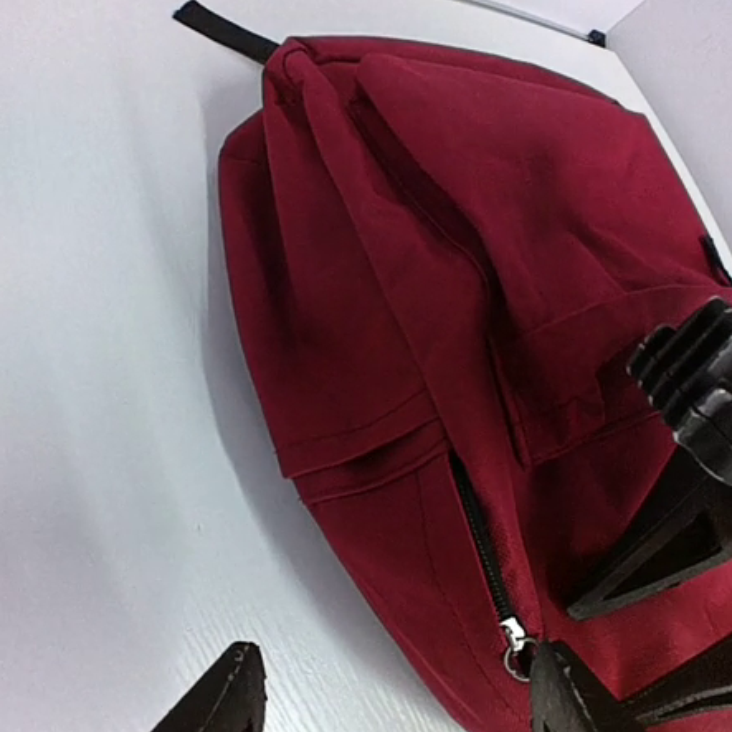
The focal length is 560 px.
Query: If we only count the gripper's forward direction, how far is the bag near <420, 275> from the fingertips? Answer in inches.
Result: 4.4 inches
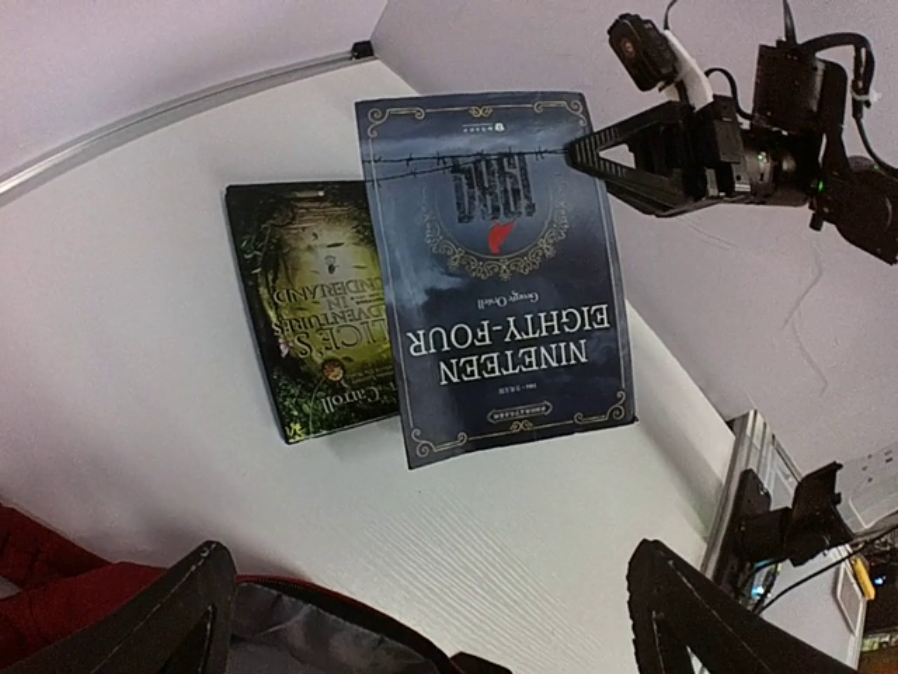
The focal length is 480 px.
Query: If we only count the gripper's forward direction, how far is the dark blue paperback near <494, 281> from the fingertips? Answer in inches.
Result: 7.4 inches
